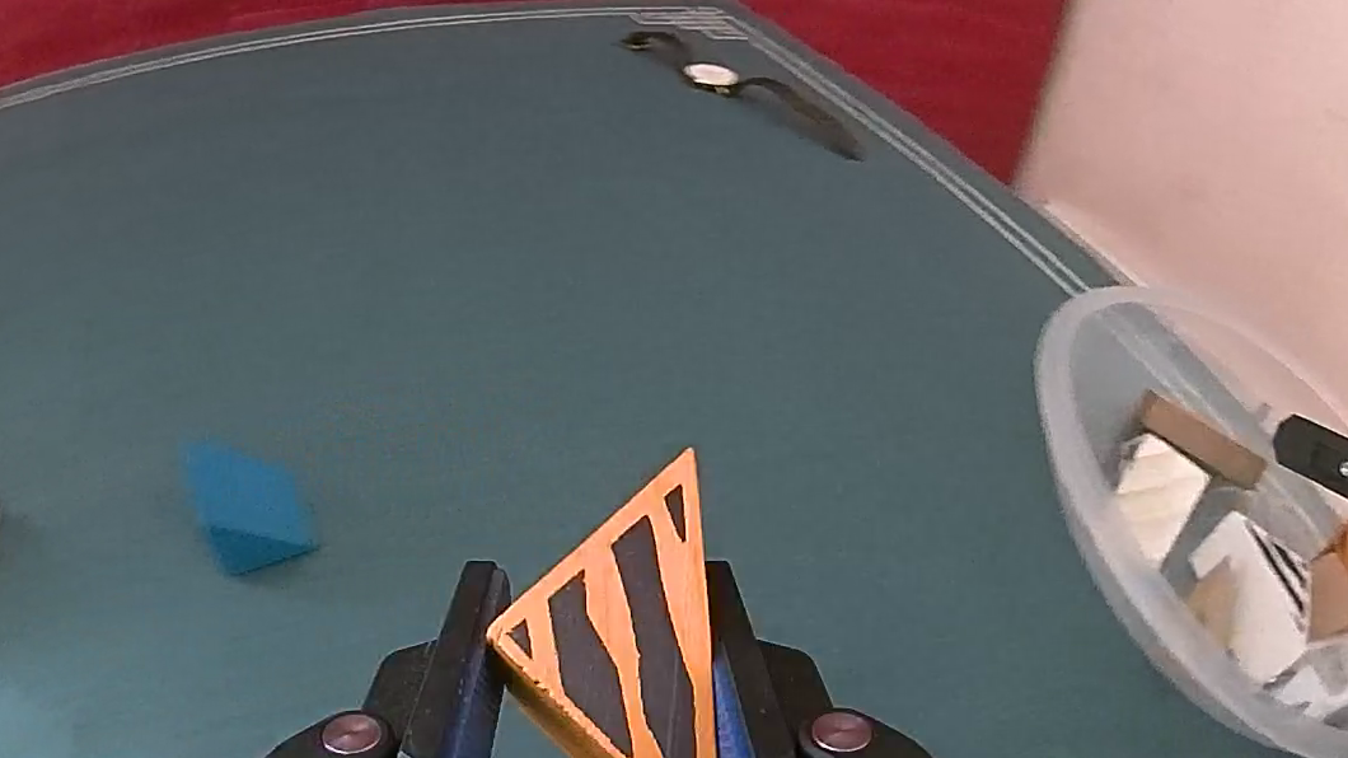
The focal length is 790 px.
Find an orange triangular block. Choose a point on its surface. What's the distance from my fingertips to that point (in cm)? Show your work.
Where the fingertips would meet: at (604, 588), depth ≈ 13.1 cm
Orange triangular block: at (603, 649), depth ≈ 9.7 cm
Forward = object depth - fingertip depth = 9.7 - 13.1 = -3.4 cm
Right of the fingertips ≈ 0.0 cm
Down from the fingertips ≈ -0.1 cm
Straight-line distance = √(forward² + right² + down²) = √((-3.4)² + 0.0² + (-0.1)²) = 3.4 cm
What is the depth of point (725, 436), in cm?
24.9
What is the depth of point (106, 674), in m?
0.16
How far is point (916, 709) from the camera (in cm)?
18.5
